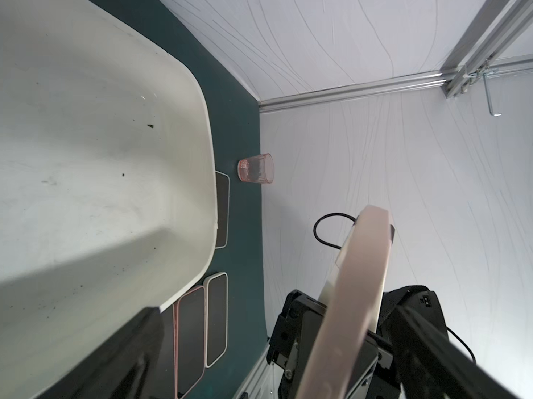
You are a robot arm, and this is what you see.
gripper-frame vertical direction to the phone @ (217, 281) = Down.
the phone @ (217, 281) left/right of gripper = Left.
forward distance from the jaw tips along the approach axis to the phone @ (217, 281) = 301 mm.
